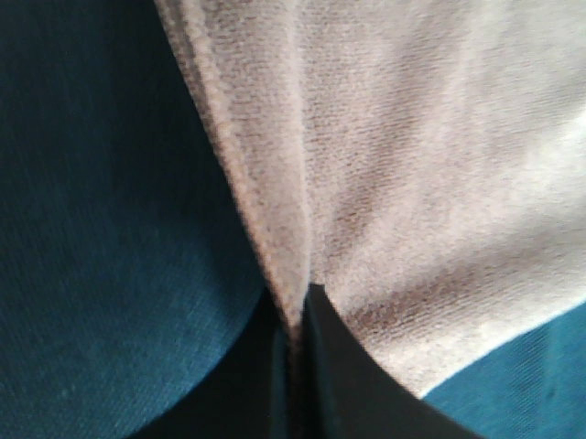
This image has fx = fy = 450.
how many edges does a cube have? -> 12 edges
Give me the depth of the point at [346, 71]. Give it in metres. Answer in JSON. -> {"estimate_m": 0.135}
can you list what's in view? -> pale pinkish cloth, dark blue surface, dark gripper tips
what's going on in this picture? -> a close-up of a pale pinkish cloth over a dark blue surface, with dark gripper tips at the bottom edge.
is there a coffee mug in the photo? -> no, there isn't
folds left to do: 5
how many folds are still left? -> 5 folds
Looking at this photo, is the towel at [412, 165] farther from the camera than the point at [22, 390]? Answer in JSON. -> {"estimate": true}
